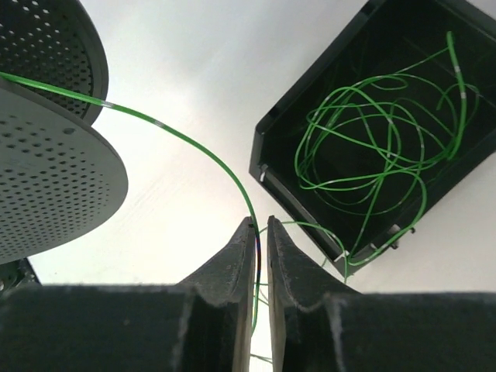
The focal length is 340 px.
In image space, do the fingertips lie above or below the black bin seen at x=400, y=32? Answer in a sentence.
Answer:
The fingertips appear below the black bin seen at x=400, y=32 in the image.
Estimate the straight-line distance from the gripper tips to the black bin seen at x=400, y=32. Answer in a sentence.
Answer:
The gap from the gripper tips to the black bin seen at x=400, y=32 is around 0.199 meters.
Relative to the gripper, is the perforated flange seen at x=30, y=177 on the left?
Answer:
Yep.
